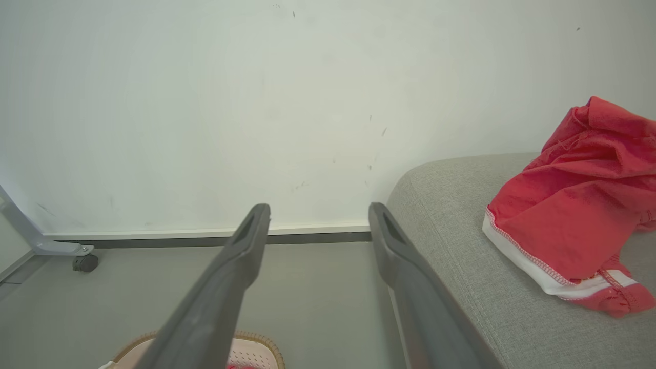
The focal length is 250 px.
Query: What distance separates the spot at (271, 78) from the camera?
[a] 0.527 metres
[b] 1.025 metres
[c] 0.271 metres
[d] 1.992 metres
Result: [a] 0.527 metres
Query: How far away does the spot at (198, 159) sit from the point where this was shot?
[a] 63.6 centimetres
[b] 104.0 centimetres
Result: [a] 63.6 centimetres
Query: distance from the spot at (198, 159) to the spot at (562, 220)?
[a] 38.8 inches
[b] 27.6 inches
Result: [b] 27.6 inches
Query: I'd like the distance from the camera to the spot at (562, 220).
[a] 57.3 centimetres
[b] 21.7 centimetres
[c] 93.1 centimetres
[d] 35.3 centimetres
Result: [b] 21.7 centimetres
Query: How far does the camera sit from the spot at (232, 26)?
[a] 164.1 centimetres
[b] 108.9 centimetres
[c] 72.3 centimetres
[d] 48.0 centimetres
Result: [d] 48.0 centimetres
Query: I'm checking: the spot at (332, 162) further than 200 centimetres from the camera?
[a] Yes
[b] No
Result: [b] No
